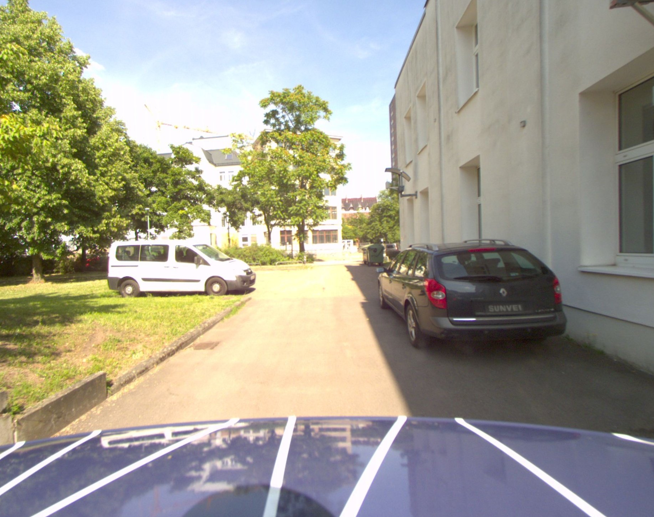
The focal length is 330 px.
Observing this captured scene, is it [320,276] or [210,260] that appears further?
[320,276]

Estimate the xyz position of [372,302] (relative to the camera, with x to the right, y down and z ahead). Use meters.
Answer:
(1.18, 1.20, 9.20)

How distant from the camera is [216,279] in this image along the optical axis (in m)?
9.84

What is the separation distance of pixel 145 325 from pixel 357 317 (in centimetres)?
447

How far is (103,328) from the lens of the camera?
18.6 ft

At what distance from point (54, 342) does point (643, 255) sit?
27.5ft

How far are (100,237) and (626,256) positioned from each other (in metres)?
18.5

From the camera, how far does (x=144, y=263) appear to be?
9.91 m

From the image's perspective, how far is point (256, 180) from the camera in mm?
34058

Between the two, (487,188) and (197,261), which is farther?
(197,261)

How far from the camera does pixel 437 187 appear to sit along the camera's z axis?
9.84 m

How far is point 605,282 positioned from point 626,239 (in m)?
0.62

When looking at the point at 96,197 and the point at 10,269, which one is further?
the point at 10,269

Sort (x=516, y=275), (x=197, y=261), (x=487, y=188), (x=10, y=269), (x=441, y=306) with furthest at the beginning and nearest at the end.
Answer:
(x=10, y=269) > (x=197, y=261) > (x=487, y=188) > (x=516, y=275) > (x=441, y=306)

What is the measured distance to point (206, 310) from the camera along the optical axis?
7691 millimetres

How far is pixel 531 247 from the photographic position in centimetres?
544

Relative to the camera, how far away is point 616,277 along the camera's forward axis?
180 inches

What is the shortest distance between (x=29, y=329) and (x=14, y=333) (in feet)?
1.32

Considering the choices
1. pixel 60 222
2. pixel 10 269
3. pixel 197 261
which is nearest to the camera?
pixel 197 261

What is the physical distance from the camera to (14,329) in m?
4.99

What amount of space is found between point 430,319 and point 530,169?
3.17 m

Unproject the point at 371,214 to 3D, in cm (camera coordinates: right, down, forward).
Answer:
(860, -894, 6760)

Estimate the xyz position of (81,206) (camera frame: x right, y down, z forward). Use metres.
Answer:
(-11.78, -2.48, 14.33)
